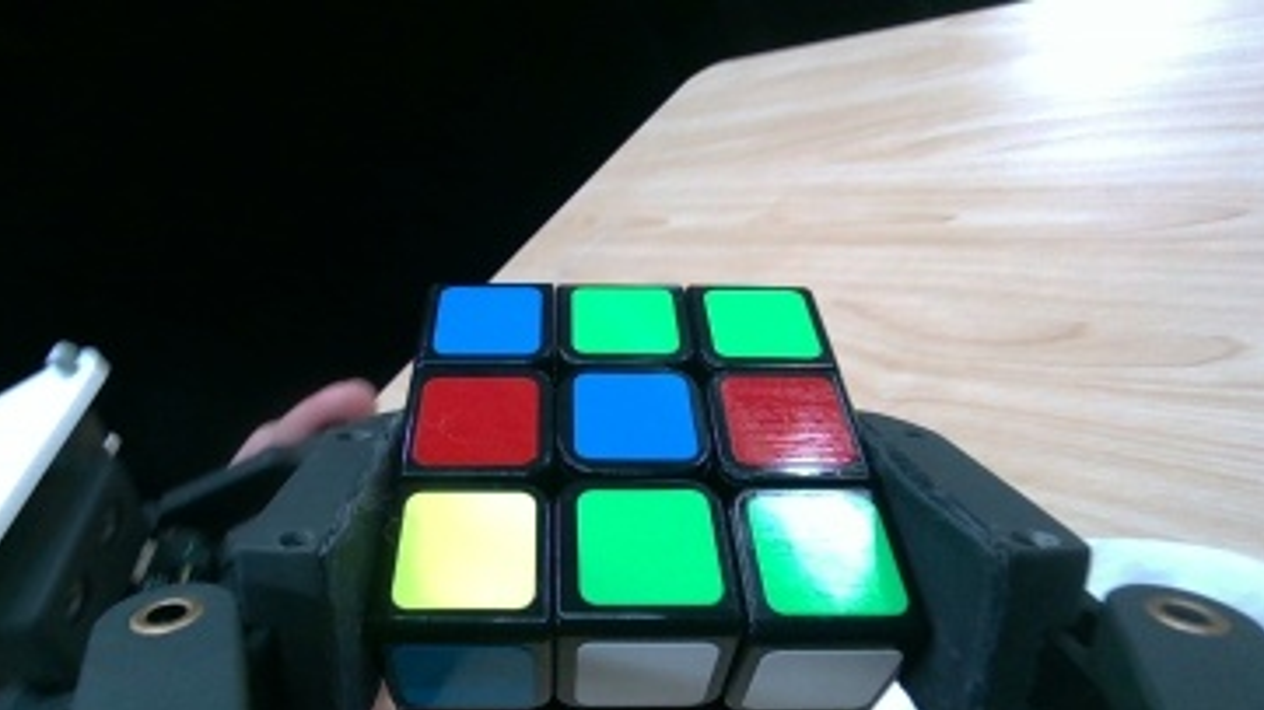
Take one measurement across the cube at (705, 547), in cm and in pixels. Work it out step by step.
Real span ≈ 5.7 cm
Opposite edges: (393, 547), (898, 547)
Apparent span = 898 - 393 = 505 px
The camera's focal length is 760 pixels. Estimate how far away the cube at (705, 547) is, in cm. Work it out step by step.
Distance = focal length · real span / apparent span = 760 · 5.7 / 505 = 8.6 cm
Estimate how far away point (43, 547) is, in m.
0.145
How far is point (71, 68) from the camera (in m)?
0.784
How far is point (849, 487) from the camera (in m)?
0.092
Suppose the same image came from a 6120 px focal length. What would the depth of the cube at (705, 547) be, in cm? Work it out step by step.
Distance = focal length · real span / apparent span = 6120 · 5.7 / 505 = 69.1 cm
